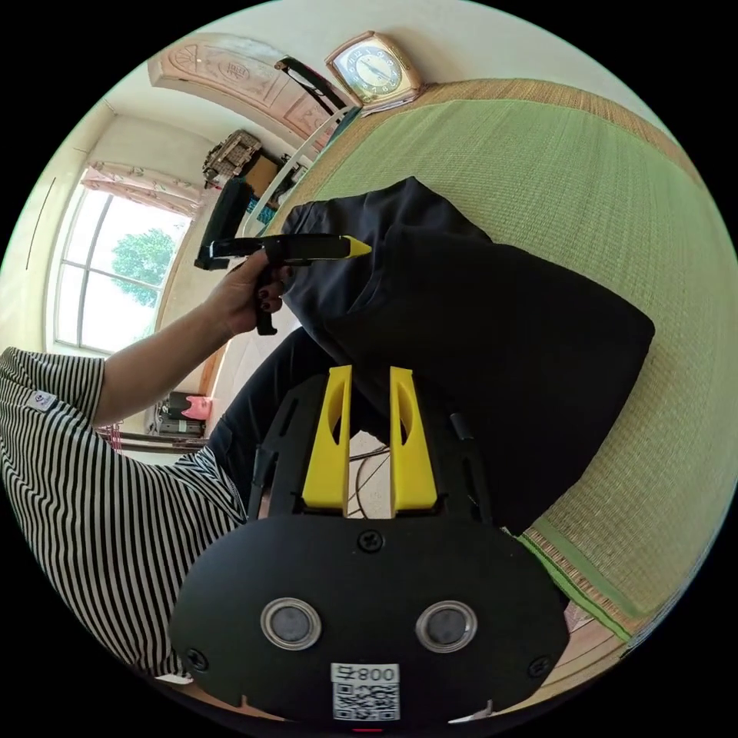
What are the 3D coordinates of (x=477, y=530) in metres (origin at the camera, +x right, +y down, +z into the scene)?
(0.028, 0.041, 0.045)

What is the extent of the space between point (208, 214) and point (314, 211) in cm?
293.9

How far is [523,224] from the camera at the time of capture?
20.1 cm

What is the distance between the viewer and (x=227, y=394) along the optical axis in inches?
95.55

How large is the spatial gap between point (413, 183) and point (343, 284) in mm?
231

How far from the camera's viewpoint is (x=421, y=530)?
0.046 metres

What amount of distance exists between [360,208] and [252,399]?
1.452 ft

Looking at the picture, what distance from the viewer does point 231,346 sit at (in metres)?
2.538

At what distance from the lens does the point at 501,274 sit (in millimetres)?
187

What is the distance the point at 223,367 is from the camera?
2671mm

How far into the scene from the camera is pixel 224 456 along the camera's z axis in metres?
0.316

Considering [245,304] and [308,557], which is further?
[245,304]

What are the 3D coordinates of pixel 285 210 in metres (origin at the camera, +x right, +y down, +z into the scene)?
(-0.363, -0.688, 0.702)

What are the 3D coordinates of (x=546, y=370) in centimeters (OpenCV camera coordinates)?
(16.1, -0.5, 16.3)

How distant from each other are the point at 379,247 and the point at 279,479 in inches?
13.87

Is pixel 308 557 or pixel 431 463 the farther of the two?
pixel 431 463

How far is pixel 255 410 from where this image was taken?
36.2cm

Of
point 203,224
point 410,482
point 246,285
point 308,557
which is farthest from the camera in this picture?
point 203,224

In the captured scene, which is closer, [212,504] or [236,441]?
[212,504]

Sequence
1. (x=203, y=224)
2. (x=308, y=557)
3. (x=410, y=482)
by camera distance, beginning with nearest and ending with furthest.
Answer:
(x=308, y=557), (x=410, y=482), (x=203, y=224)

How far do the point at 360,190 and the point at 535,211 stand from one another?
16.28 inches

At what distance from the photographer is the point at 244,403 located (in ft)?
1.209

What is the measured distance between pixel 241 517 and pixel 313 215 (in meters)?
0.658
